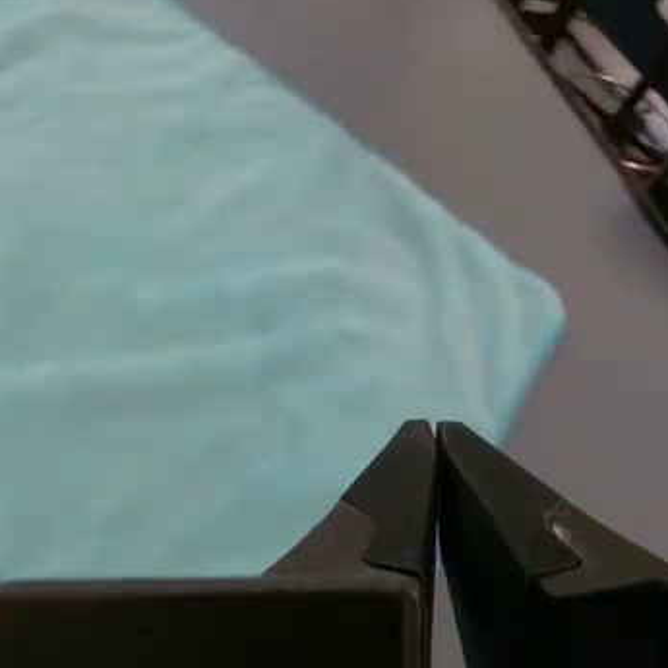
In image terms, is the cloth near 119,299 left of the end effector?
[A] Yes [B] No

[A] Yes

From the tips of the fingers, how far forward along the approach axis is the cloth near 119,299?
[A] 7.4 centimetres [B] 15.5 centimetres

[B] 15.5 centimetres

